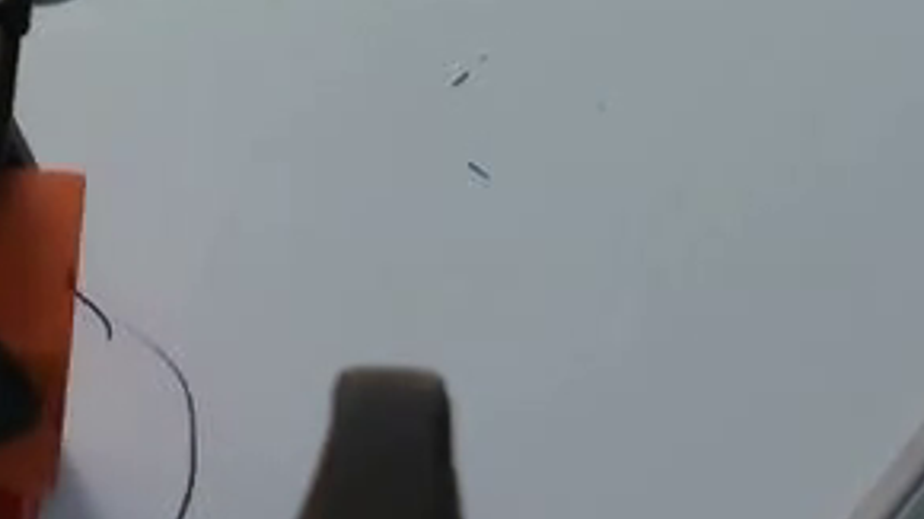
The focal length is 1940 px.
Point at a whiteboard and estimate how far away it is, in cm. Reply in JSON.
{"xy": [603, 30], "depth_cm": 62.2}
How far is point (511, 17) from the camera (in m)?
0.621
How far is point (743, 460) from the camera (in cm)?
51.6
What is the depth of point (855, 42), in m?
0.636
